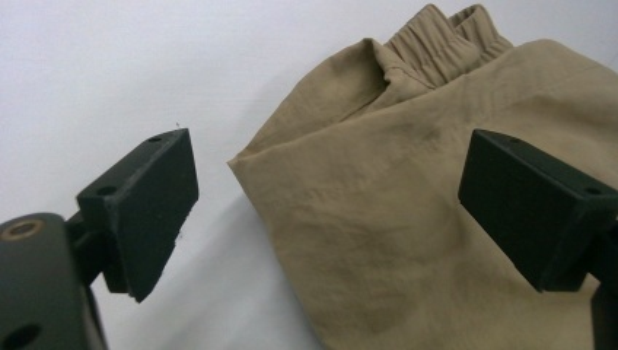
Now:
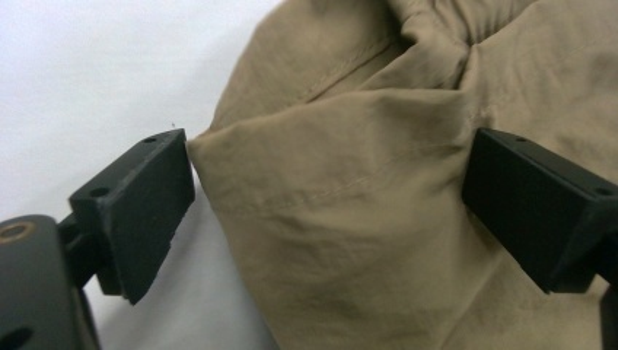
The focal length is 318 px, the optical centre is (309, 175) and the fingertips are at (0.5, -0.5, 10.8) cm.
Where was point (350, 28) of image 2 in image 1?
[358, 81]
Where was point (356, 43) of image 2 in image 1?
[362, 90]
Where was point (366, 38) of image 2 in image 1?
[369, 87]
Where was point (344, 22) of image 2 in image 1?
[354, 78]
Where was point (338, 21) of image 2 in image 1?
[350, 77]
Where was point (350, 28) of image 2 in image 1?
[358, 81]
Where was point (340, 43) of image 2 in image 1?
[351, 91]
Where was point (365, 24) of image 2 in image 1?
[368, 78]
